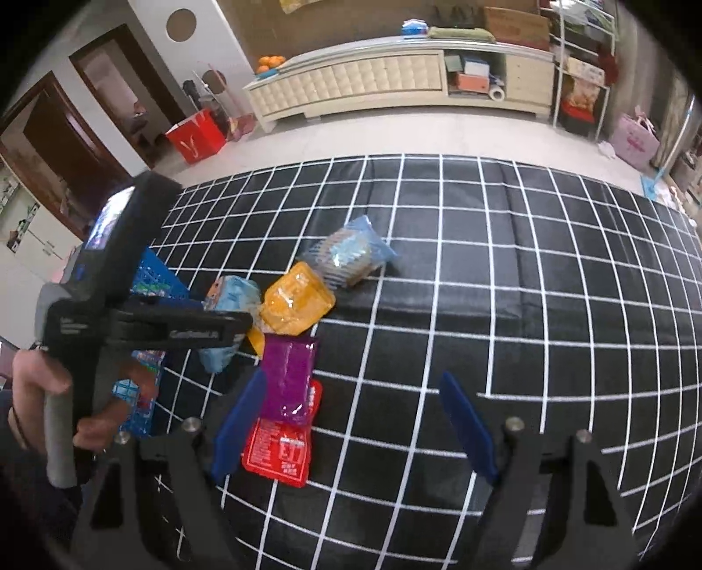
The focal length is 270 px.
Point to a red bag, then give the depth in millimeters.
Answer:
(197, 136), 1441 millimeters

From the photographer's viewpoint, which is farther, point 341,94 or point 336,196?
point 341,94

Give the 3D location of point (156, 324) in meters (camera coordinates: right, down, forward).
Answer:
(-0.106, 0.014, 0.117)

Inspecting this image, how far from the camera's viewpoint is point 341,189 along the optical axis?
32.5 centimetres

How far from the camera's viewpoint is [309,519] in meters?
0.16

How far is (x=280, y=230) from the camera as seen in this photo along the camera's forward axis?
318 millimetres

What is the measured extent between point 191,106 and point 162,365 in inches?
142.51

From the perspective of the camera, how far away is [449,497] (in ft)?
0.49

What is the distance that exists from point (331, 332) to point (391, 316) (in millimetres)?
55

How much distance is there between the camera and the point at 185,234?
38.9 cm

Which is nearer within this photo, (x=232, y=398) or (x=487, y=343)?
(x=232, y=398)

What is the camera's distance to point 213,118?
4.867ft

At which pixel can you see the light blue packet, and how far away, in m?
(238, 293), 0.229 m

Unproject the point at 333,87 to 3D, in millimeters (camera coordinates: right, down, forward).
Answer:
(-105, -1157, 1144)

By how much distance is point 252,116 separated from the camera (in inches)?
64.83

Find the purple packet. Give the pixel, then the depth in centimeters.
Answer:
(289, 377), 21.3 centimeters

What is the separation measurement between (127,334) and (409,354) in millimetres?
198

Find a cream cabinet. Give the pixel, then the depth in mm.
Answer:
(372,83), 1087 mm

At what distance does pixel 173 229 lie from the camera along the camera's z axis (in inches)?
16.31

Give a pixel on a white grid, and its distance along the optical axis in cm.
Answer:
(526,307), 19.9 cm

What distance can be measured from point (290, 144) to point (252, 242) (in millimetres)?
1278

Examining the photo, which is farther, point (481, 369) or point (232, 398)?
point (481, 369)
